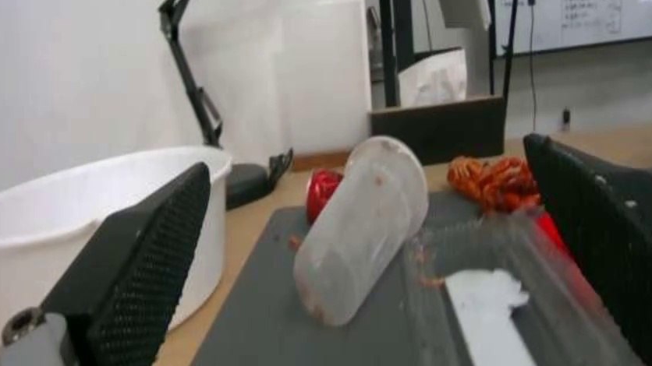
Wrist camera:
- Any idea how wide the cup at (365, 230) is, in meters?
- 0.075 meters
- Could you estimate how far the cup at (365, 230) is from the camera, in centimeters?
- 30.2 centimeters
